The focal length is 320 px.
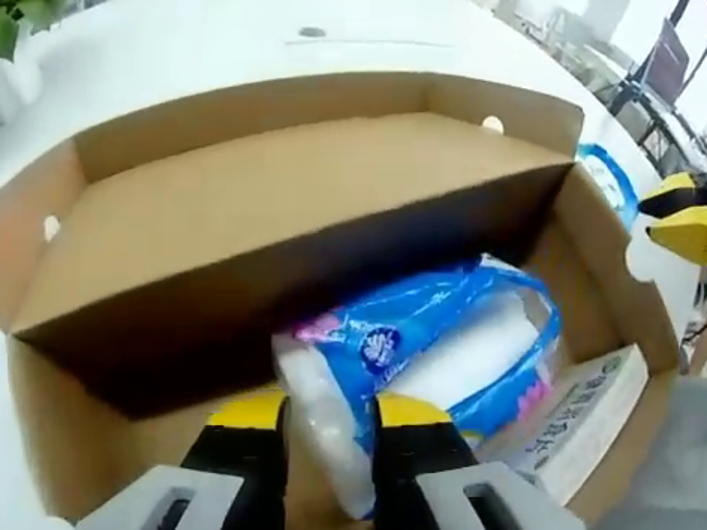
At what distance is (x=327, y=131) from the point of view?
0.201 m

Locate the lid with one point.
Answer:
(259,198)

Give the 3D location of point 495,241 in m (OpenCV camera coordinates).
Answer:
(0.090, -0.014, 0.187)

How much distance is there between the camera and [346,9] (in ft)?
1.383

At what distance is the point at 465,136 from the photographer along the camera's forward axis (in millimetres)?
188

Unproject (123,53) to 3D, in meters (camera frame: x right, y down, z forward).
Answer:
(-0.317, -0.297, 0.278)

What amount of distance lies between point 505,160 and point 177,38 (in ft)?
1.460

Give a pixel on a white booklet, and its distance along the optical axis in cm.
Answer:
(581, 407), 12.3 cm

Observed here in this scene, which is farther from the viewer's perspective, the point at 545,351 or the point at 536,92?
the point at 536,92

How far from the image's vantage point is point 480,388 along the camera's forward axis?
0.405ft

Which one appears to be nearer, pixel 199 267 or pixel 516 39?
pixel 199 267

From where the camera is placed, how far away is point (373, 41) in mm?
361

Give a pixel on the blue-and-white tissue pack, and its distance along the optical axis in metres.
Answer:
(439, 348), 0.137 metres

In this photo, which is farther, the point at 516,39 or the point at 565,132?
the point at 516,39

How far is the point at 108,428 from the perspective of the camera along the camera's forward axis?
94 mm

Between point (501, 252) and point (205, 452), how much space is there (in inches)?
8.18

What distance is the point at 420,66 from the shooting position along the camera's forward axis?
0.343m

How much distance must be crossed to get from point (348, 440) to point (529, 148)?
0.191m

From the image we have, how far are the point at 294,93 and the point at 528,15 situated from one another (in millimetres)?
4770

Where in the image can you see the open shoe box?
[65, 393]

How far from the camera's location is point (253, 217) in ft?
0.341
